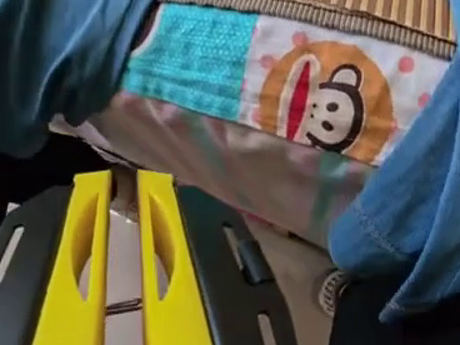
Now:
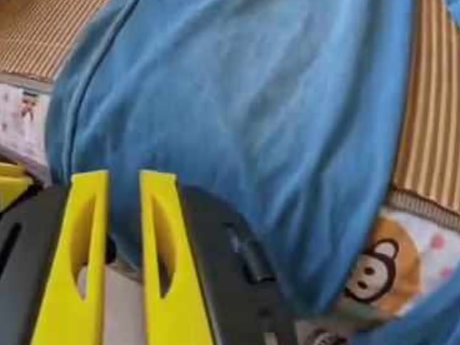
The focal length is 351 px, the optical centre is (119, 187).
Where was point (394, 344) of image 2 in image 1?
[378, 206]
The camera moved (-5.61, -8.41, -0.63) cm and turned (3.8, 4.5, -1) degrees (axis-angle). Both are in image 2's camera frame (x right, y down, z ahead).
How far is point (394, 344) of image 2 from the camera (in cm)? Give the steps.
Same point in image 1: (378, 206)
Lens distortion: too large to triangulate
Depth by eye ≈ 18.6 cm
